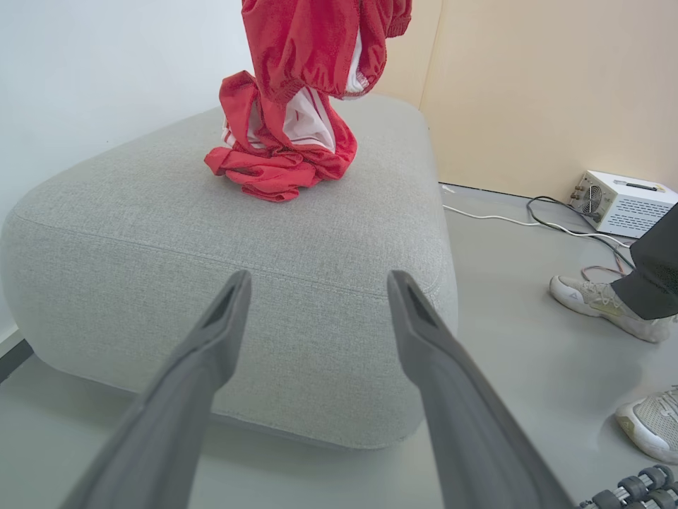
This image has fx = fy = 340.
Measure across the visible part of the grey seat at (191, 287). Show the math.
Physical size: about 53.8 cm
Opposite edges: (7, 304), (453, 264)
Apparent size = sqrt((453 - 7)^2 + (304 - 264)^2) = 448 px
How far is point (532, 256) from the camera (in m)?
1.06
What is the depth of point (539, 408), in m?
0.61
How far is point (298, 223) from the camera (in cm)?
38.0
